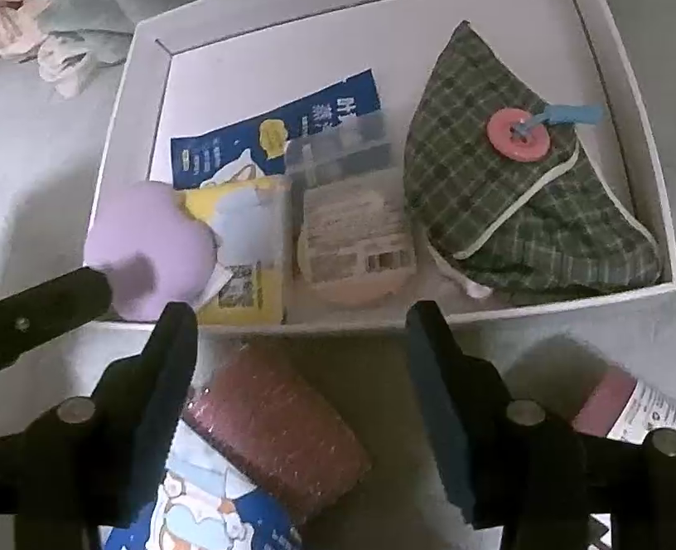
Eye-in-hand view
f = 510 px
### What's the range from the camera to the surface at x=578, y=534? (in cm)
5.7

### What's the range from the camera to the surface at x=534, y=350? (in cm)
19.0

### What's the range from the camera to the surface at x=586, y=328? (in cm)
18.5

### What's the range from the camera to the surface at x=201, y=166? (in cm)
27.6

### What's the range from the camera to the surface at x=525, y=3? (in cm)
23.1

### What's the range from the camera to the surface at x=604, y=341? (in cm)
18.0

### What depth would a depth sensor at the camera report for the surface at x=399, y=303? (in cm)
21.3

